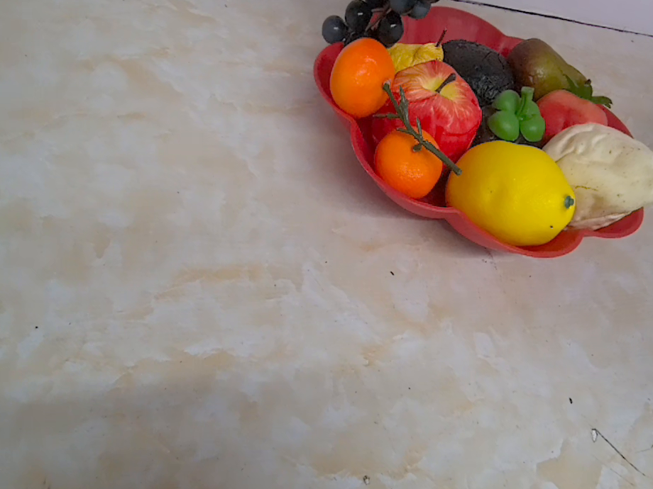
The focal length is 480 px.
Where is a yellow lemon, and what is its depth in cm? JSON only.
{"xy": [511, 192], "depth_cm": 27.5}
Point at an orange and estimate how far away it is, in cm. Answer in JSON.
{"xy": [360, 74], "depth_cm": 28.6}
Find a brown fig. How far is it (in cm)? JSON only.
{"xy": [539, 66], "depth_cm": 38.0}
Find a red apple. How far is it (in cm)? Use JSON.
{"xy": [436, 107], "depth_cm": 30.5}
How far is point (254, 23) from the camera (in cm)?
42.1
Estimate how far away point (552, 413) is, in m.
0.279
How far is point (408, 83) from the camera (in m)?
0.308
